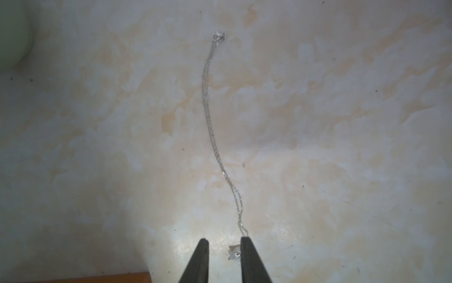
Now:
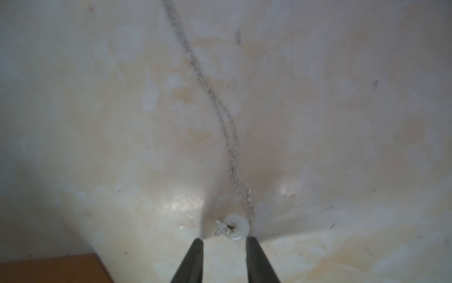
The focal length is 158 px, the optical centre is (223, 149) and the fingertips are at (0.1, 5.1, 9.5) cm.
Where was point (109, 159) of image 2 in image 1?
[174, 211]
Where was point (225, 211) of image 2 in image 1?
[234, 245]
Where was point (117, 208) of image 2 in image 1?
[171, 240]
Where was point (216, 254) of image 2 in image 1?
[227, 275]
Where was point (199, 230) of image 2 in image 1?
[218, 257]
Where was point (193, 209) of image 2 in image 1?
[216, 243]
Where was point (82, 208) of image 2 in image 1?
[150, 239]
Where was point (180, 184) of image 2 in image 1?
[210, 228]
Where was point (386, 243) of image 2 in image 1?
[326, 270]
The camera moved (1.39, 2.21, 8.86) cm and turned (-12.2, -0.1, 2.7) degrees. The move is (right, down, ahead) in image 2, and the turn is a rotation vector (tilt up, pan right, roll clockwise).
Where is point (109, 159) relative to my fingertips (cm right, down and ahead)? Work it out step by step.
In image 1: (174, 211)
Lens distortion: small
Without the rotation = (174, 211) rotated by (12.2, 0.1, -2.7) degrees = (179, 177)
Parallax in x = 179 - 109 = 70 px
Pixels from centre = 179 - 223 = -44 px
Depth = (focal length × move right - pixels from centre × move ahead) / parallax = (158 × 1.39 - (-44) × 8.86) / 70 = (219.62 - (-389.84)) / 70 = 609.46 / 70 = 8.7 cm
Right of the camera = (x - centre x) × depth / focal length = (109 - 223) × 8.7 / 158 = -6.3 cm
Down from the camera = (y - centre y) × depth / focal length = (159 - 149) × 8.7 / 158 = 0.6 cm
Offset = (right, down, depth) - fingertips = (-6.3, 0.6, 8.7) - (0.1, 5.1, 9.5) = (-6.4, -4.5, -0.8) cm
Is that point where the fingertips would close? no
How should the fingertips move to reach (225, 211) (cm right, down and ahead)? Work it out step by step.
In image 1: (234, 245)
Lens distortion: small, but non-square pixels can throw off triangulation
Estimated depth ≈ 9.4 cm
Right of the camera ≈ 0.1 cm
Down from the camera ≈ 3.5 cm
Offset = (right, down, depth) - fingertips = (0.1, 3.5, 9.4) - (0.1, 5.1, 9.5) = (0.0, -1.6, -0.1) cm
Is that point where the fingertips would close? maybe
